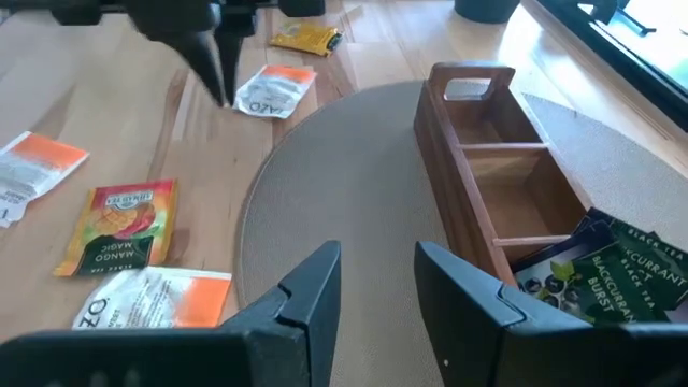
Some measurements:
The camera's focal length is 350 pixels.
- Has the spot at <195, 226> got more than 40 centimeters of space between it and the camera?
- No
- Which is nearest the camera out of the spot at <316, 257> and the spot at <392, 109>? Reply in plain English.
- Closer: the spot at <316, 257>
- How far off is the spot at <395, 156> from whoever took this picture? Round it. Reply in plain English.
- I'd estimate 30 centimeters.
